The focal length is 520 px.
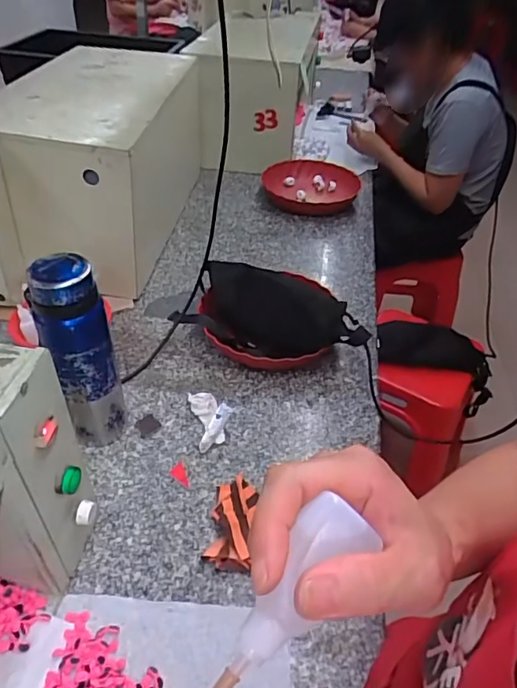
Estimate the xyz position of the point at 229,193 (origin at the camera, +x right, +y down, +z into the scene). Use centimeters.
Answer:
(-7.4, -38.8, 132.8)

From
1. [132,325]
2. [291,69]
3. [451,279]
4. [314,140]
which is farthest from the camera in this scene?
[451,279]

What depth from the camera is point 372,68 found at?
2.208 metres

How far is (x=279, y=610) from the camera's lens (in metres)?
0.190

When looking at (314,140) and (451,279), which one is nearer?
(314,140)

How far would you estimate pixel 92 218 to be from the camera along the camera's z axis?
86.5cm

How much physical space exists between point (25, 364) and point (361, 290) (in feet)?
2.398

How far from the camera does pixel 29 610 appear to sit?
1.779 ft

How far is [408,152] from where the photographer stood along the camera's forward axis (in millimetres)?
1540

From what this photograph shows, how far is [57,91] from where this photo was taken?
0.982m

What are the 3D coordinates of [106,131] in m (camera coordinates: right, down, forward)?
(-0.246, -0.344, 0.836)

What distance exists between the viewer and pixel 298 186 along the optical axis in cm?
135.3

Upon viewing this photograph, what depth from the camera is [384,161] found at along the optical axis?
5.044 feet

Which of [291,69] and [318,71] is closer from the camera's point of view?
[291,69]

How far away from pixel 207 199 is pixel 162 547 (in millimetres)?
920

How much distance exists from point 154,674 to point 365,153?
1.416 m

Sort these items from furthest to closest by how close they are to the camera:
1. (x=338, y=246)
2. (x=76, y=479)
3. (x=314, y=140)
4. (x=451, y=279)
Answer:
(x=451, y=279)
(x=314, y=140)
(x=338, y=246)
(x=76, y=479)

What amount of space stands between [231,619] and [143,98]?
970mm

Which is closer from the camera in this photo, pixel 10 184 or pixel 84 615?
pixel 84 615

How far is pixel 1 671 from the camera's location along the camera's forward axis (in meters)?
0.504

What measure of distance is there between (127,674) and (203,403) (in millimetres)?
357

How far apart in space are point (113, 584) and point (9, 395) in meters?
0.295

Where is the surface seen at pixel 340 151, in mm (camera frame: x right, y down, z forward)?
(243, -568, 1523)
